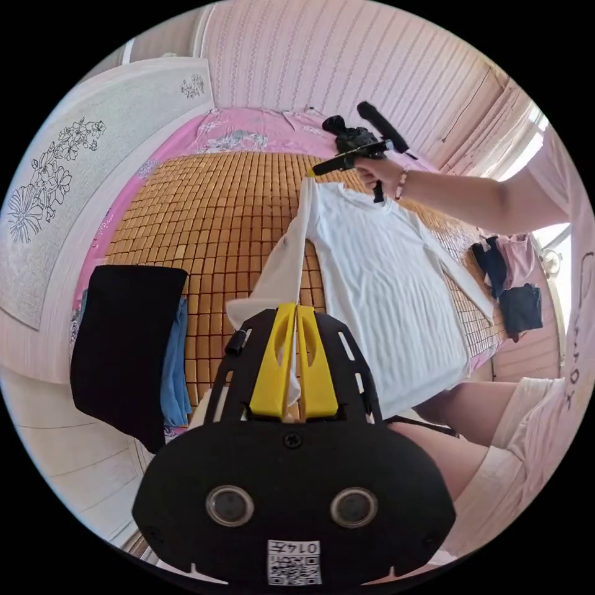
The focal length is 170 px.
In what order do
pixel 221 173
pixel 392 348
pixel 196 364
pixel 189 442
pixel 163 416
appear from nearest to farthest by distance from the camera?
1. pixel 189 442
2. pixel 163 416
3. pixel 196 364
4. pixel 392 348
5. pixel 221 173

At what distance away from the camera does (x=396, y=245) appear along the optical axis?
1.787 ft

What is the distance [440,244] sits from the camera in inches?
25.46

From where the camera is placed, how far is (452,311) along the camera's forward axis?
0.51 m

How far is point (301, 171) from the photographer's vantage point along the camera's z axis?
1.945ft

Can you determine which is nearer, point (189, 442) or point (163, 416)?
point (189, 442)

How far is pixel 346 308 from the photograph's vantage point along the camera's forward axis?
411 mm

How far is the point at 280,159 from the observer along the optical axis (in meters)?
0.61

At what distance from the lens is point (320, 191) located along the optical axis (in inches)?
21.29

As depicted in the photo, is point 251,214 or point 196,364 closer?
point 196,364

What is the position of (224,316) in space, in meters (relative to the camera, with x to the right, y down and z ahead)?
(-0.160, 0.026, 0.354)

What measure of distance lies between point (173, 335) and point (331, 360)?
1.092ft

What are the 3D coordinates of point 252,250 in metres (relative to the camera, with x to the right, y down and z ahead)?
(-0.119, -0.137, 0.423)

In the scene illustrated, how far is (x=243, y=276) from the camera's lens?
0.39m

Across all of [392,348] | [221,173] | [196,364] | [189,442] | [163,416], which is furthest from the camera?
[221,173]

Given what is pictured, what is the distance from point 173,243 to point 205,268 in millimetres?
142

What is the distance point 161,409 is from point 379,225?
0.78 meters

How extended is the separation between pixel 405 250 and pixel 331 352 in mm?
626

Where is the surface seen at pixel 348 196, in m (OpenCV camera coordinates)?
(0.182, -0.399, 0.566)

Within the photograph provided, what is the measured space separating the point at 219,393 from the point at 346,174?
0.91 metres

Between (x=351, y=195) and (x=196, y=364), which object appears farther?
(x=351, y=195)

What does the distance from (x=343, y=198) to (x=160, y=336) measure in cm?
68.5

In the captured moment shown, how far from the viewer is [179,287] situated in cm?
30.9
